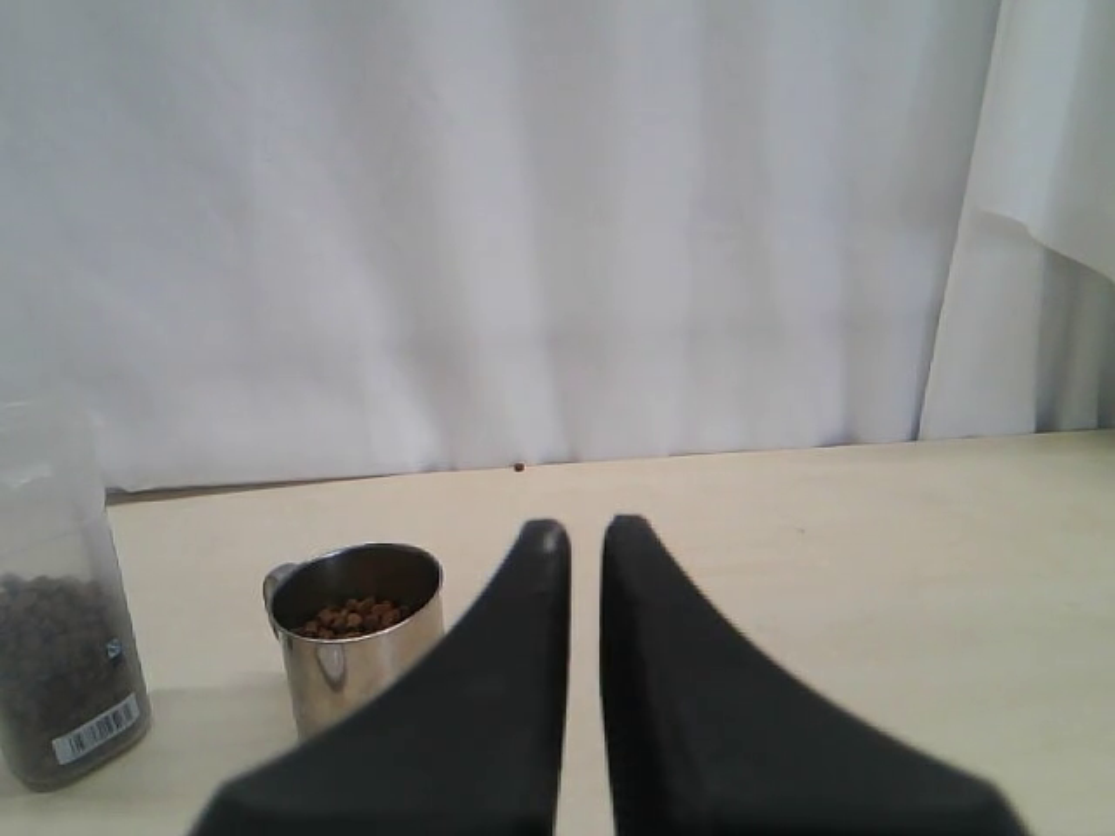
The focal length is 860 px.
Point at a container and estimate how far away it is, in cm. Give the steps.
Position in the image: (75, 706)
Opposite edges: (74, 410), (74, 779)
Span in the image = 779 - 410 = 369 px
Real span ~ 17.7 cm
Depth = focal length * real span / span in the image = 860 * 17.7 / 369 = 41.3 cm
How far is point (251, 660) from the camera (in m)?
0.498
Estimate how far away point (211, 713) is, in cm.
45.8
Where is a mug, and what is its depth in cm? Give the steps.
Position in the image: (335, 674)
Opposite edges: (283, 653), (441, 612)
Span in the image = sqrt((441 - 283)**2 + (653 - 612)**2) = 163 px
Real span ~ 7.3 cm
Depth = focal length * real span / span in the image = 860 * 7.3 / 163 = 38.5 cm
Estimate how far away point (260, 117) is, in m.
0.620
